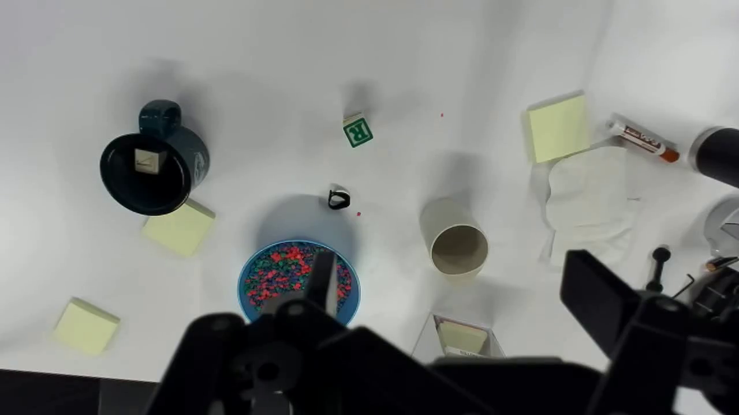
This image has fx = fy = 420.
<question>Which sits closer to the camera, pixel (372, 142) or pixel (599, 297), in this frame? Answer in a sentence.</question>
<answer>The nearer to the camera, of pixel (372, 142) and pixel (599, 297), is pixel (599, 297).</answer>
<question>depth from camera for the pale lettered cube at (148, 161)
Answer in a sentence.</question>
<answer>Seen from the camera, the pale lettered cube at (148, 161) lies at a depth of 55.2 cm.</answer>
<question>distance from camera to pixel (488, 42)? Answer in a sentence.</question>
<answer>The picture puts pixel (488, 42) at a depth of 55.3 cm.</answer>
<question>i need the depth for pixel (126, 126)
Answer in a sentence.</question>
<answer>The camera depth at pixel (126, 126) is 58.2 cm.</answer>
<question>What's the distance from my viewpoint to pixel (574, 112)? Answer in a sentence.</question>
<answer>Pixel (574, 112) is at a depth of 59.0 cm.</answer>
